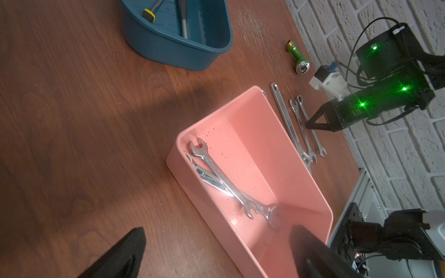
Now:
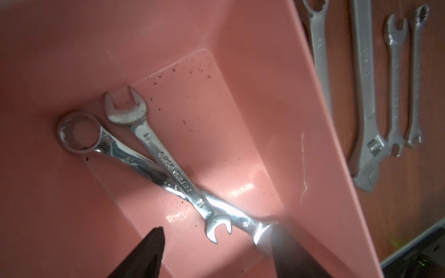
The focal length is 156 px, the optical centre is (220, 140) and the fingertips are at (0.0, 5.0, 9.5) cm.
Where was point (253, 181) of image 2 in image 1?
[258, 183]
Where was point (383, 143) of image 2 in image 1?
[308, 156]
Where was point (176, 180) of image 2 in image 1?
[226, 184]
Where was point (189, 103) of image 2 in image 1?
[223, 144]
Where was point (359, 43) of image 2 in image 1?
[282, 111]
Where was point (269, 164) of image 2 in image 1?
[264, 173]
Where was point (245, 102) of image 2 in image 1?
[248, 140]
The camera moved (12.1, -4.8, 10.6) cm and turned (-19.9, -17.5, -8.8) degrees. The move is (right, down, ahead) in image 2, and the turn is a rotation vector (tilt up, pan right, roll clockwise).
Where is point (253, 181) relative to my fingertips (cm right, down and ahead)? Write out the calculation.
In image 1: (258, 183)
Lens distortion: small
With the camera's turn undone = (258, 183) rotated by (19.9, 17.5, 8.8) degrees = (308, 139)
Shift in x = 308 - 253 = 55 px
Pixels from centre = 308 - 220 = 88 px
Depth = (focal length * move right - pixels from centre * move ahead) / shift = (156 * 12.1 - 88 * 10.6) / 55 = (1887.6 - 932.8) / 55 = 954.8 / 55 = 17.4 cm
Right of the camera ~ 3.7 cm
Down from the camera ~ 4.4 cm
From the fingertips = (right, down, depth) - fingertips = (3.7, 4.4, 17.4) - (0.0, 5.0, 9.5) = (3.7, -0.6, 7.9) cm
If I closed now, would that point be between the fingertips? no
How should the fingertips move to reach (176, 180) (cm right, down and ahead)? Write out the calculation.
In image 1: (226, 184)
Lens distortion: small
With the camera's turn undone = (226, 184) rotated by (19.9, 17.5, 8.8) degrees = (272, 134)
Shift in x = 272 - 176 = 96 px
Pixels from centre = 272 - 220 = 52 px
Depth = (focal length * move right - pixels from centre * move ahead) / shift = (156 * 12.1 - 52 * 10.6) / 96 = (1887.6 - 551.2) / 96 = 1336.4 / 96 = 13.9 cm
Right of the camera ~ -3.9 cm
Down from the camera ~ 3.4 cm
From the fingertips = (right, down, depth) - fingertips = (-3.9, 3.4, 13.9) - (0.0, 5.0, 9.5) = (-3.9, -1.6, 4.4) cm
If I closed now, would that point be between the fingertips? no
